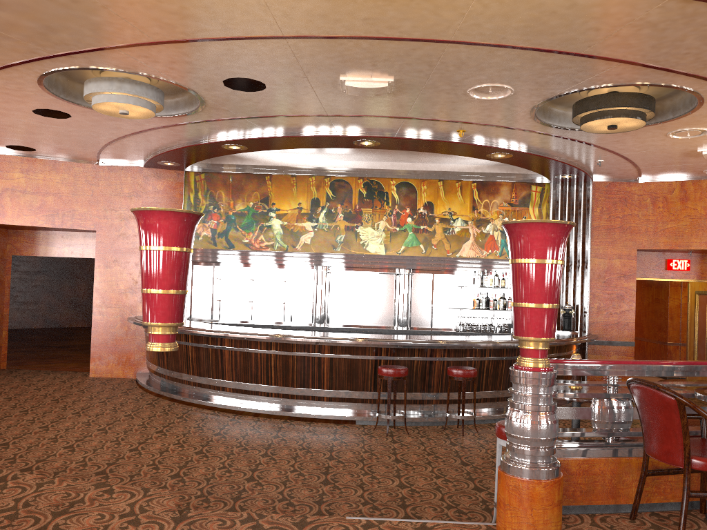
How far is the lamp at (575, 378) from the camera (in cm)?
461.0
